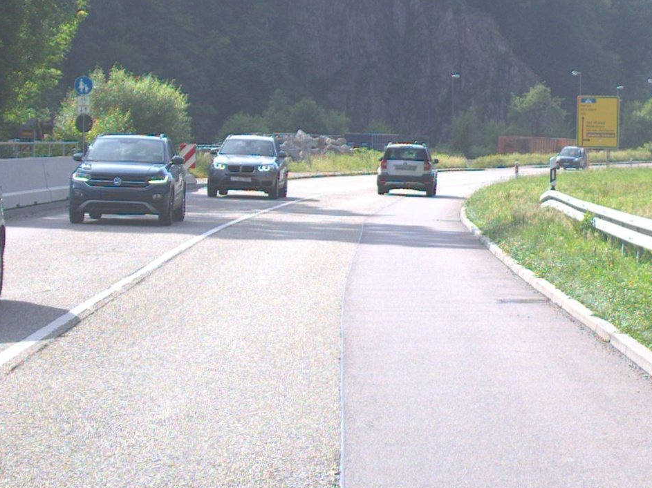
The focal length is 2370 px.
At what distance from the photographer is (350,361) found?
1642 cm

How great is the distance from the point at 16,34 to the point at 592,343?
44.8m

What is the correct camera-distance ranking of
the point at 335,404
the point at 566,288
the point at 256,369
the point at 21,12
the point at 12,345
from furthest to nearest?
the point at 21,12 → the point at 566,288 → the point at 12,345 → the point at 256,369 → the point at 335,404

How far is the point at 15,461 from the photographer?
37.5ft

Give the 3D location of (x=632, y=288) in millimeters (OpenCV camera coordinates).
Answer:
(2818, 410, 21694)

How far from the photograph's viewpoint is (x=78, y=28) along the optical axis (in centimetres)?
7250

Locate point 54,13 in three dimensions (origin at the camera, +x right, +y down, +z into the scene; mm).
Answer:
(-7899, -6668, 69093)

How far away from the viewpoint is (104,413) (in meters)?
13.4

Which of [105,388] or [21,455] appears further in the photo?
[105,388]

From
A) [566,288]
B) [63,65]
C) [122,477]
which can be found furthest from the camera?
[63,65]

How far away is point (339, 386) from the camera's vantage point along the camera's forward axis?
14.7 m

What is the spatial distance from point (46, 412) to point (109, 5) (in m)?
59.5

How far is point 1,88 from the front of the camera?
65103mm

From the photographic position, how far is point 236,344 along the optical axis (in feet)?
58.1

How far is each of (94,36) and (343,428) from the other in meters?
61.4

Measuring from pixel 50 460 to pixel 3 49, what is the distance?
180ft

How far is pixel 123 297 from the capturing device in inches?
881

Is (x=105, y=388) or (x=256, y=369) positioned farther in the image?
(x=256, y=369)

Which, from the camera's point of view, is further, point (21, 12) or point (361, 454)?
point (21, 12)

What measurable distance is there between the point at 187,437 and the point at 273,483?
1670 mm

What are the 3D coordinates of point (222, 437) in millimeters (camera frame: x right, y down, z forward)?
(-535, 994, 12315)

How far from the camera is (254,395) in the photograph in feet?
46.9

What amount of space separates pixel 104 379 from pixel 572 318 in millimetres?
6296
